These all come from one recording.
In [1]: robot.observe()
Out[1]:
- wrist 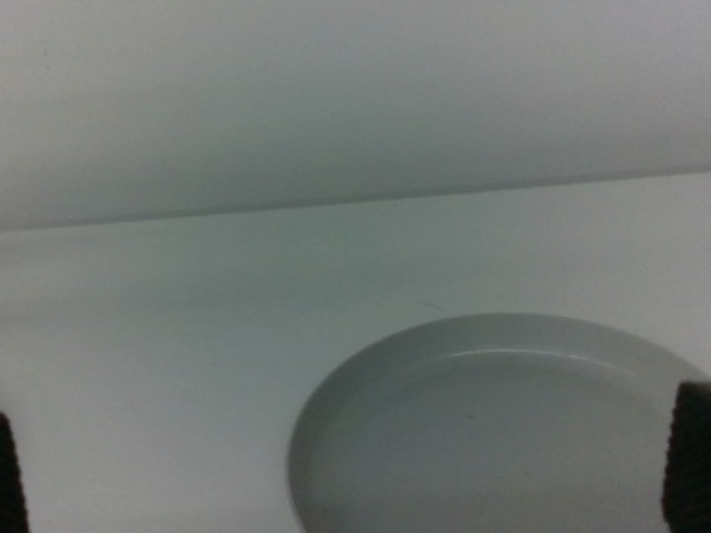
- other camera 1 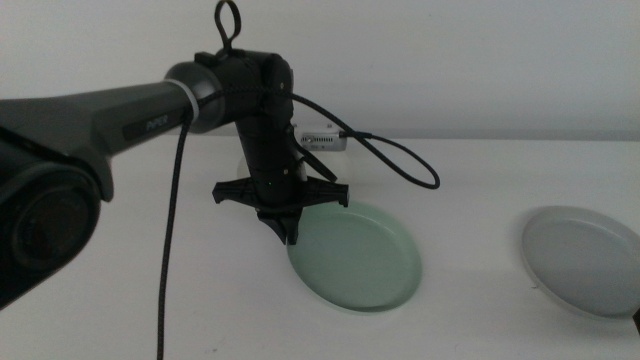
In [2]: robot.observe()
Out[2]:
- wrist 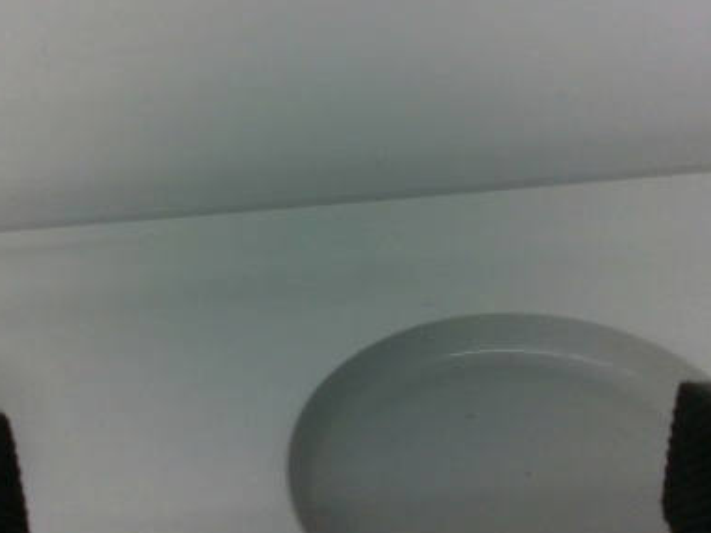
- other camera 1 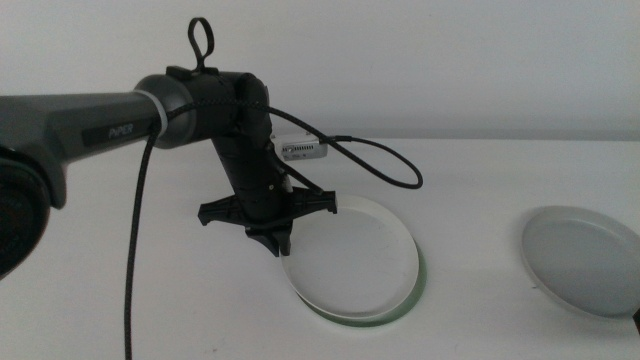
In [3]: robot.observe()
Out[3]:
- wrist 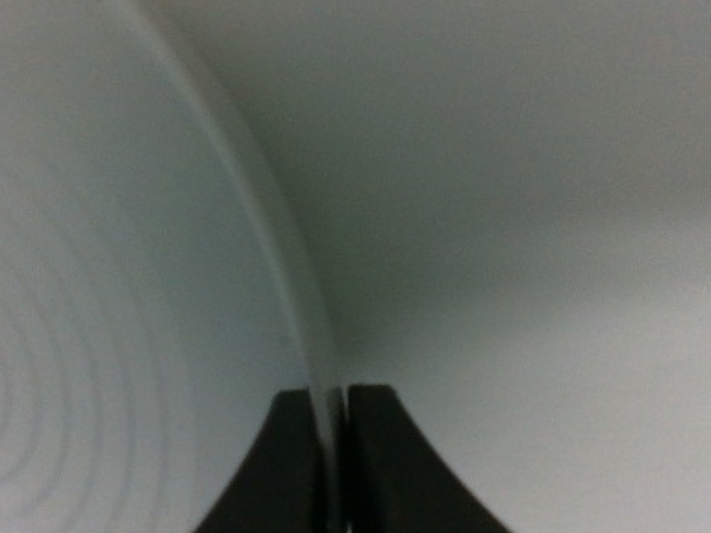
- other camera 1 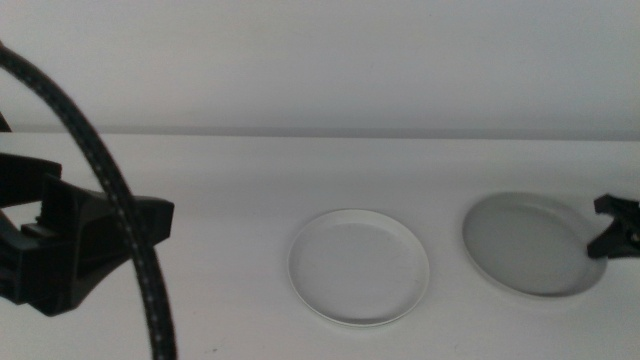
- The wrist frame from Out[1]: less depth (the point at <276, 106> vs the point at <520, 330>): The point at <520, 330>
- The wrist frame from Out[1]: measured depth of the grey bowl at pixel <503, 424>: 38.3 cm
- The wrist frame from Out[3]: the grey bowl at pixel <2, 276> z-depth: 17.6 cm
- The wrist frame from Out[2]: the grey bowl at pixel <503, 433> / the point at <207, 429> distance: 13.6 cm
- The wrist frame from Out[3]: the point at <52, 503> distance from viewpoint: 18.3 cm
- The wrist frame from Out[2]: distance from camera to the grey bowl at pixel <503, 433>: 38.0 cm
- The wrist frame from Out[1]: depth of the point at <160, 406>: 40.9 cm
